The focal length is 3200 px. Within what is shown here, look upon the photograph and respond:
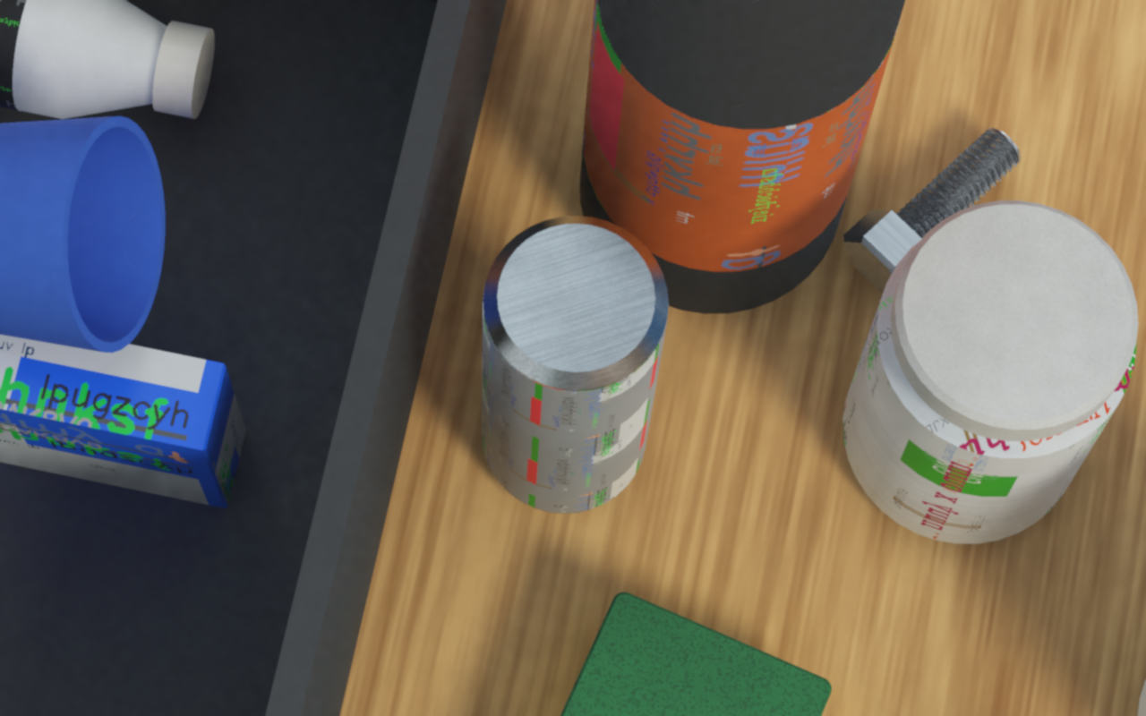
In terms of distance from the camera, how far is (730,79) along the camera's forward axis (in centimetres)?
87.6

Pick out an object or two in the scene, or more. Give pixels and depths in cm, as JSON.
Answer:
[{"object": "can", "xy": [570, 362], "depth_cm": 90.5}, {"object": "jar", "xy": [989, 370], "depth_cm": 92.4}]

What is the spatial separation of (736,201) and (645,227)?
4.9cm

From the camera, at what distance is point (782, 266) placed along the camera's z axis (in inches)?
40.33

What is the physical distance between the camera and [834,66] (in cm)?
87.8

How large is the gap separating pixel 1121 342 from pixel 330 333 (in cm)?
26.5

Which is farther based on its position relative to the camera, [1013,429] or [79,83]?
[79,83]

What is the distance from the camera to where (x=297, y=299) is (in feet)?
3.437

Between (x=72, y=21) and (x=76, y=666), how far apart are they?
20.6 centimetres

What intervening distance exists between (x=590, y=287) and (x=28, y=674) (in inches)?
9.12

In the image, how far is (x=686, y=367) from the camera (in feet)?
3.436

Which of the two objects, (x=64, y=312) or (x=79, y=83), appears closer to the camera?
(x=64, y=312)

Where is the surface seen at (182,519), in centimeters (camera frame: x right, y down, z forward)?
(-12.5, 5.2, 102.2)

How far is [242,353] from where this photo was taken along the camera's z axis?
1.041 m

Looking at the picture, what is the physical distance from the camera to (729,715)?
97.2cm

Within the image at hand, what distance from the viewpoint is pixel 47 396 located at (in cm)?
95.3

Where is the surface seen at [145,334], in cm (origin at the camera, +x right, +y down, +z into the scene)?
(-13.9, -0.8, 104.2)
